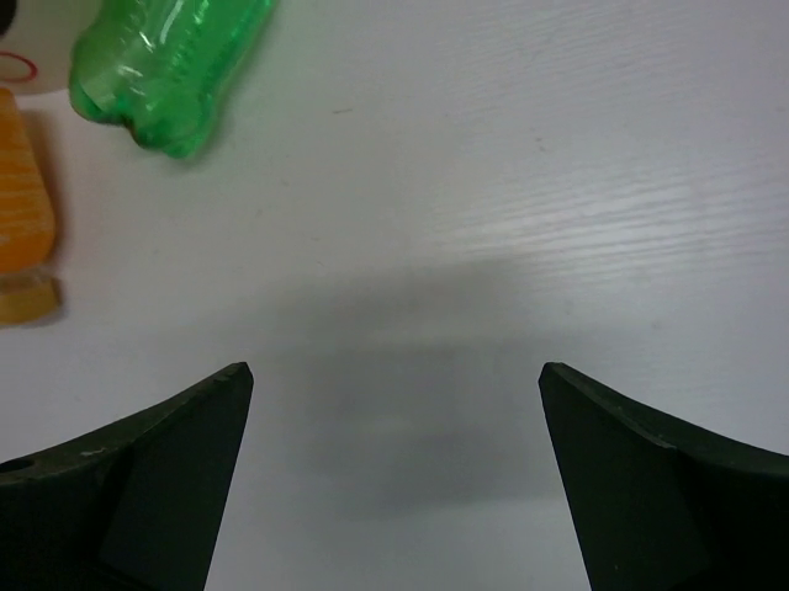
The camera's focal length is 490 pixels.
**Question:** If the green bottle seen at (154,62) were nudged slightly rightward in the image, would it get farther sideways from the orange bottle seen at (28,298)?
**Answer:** Yes.

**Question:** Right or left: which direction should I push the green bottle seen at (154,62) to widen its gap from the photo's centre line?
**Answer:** Left.

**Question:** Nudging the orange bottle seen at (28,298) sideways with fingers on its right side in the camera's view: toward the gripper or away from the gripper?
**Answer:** Away from the gripper.

